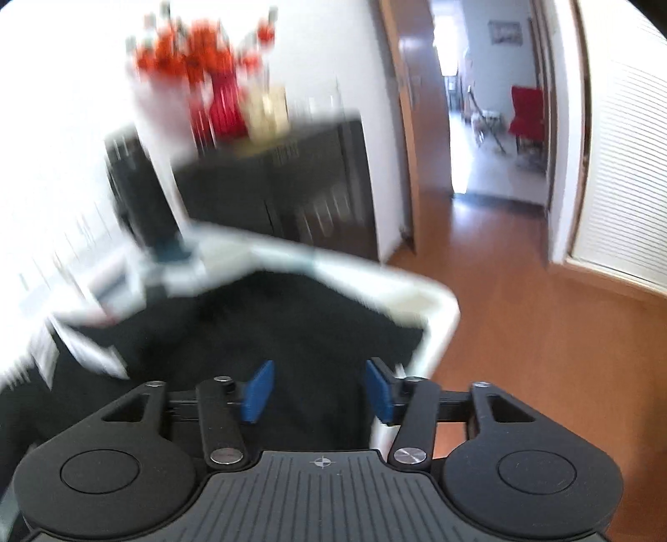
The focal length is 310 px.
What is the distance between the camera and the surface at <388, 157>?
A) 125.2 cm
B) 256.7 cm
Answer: A
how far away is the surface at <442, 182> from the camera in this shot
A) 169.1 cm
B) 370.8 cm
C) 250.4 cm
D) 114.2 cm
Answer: A
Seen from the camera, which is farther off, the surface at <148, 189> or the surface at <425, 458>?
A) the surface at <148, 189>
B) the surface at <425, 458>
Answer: A
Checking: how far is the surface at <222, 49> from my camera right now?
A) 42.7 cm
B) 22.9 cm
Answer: A
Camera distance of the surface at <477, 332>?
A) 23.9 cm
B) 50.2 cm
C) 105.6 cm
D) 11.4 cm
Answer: C
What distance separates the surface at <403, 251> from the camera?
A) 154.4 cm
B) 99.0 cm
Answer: A
